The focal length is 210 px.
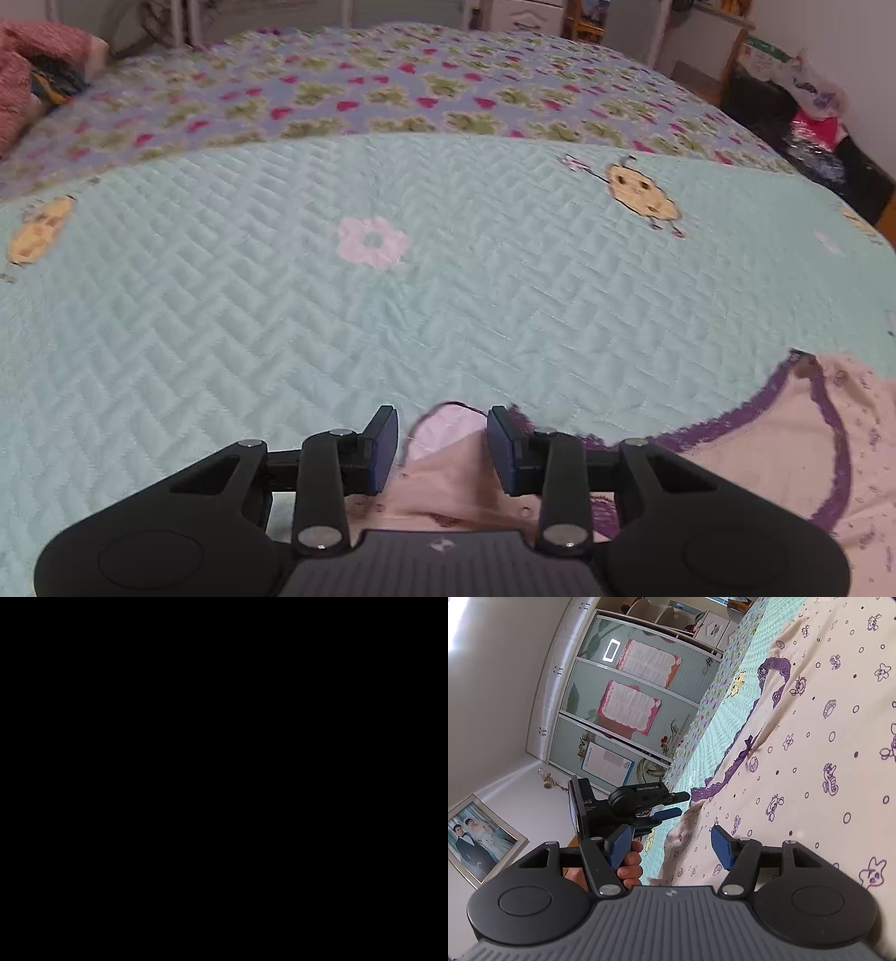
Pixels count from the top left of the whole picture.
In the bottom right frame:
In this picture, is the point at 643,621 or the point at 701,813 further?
the point at 643,621

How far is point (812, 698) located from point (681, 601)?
470.2cm

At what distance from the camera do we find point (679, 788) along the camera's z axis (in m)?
0.619

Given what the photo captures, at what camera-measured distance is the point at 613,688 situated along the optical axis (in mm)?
2011

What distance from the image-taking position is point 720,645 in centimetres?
170.0

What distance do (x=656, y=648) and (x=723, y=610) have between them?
8.829ft

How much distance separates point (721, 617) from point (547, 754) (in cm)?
263.0

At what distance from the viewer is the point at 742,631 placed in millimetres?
777

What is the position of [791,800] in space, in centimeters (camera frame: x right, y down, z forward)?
(6.5, 1.1, 10.1)

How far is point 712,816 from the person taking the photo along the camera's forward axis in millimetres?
214

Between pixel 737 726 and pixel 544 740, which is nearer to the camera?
pixel 737 726

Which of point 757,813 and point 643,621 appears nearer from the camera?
point 757,813

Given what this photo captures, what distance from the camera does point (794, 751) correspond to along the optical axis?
117mm

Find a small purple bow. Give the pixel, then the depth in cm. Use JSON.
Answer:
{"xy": [747, 742], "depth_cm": 19.9}

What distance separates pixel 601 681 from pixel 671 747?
108.1 cm

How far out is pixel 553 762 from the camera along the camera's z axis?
2.465 metres

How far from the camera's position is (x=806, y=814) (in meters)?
0.084

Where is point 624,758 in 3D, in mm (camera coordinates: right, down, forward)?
(-564, -249, 2333)
